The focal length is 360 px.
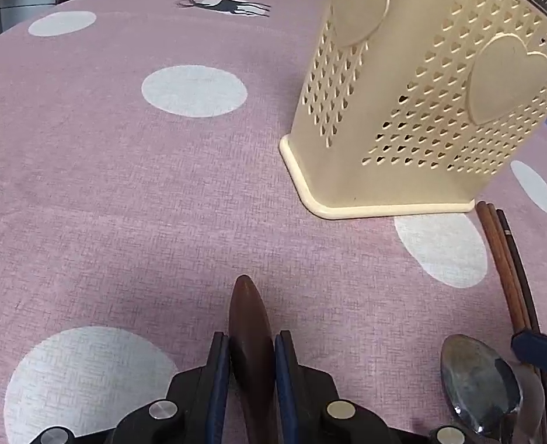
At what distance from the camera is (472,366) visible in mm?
134

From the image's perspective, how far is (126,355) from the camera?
0.376 ft

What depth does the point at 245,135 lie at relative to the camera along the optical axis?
20.5 centimetres

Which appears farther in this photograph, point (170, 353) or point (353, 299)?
point (353, 299)

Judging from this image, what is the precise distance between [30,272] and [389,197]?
0.578 ft

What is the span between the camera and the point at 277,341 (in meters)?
0.11

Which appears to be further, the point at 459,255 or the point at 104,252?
the point at 459,255

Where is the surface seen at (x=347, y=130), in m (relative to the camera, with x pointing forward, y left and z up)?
(0.143, -0.031, 0.038)

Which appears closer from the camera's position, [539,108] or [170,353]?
[170,353]

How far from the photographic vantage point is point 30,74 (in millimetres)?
205

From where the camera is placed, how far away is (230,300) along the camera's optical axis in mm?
139

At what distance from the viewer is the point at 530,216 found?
247mm

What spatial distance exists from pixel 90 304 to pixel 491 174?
22.7 cm

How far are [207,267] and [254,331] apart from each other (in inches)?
1.61

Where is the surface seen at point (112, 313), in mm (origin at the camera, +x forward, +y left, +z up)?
(123, 61, -34)

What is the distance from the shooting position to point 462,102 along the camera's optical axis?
134 millimetres

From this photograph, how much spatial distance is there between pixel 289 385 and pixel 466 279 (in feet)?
0.47
